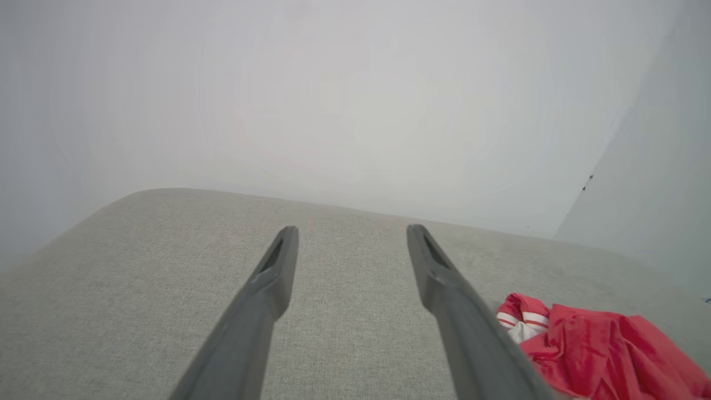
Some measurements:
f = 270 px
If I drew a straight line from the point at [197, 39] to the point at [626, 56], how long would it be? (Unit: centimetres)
93.3 centimetres

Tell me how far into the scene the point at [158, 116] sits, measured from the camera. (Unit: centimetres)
56.3 centimetres

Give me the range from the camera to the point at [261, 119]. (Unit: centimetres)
58.6 centimetres

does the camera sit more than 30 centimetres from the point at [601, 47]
yes

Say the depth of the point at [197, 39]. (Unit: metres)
0.509 metres

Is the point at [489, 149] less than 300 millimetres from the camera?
no

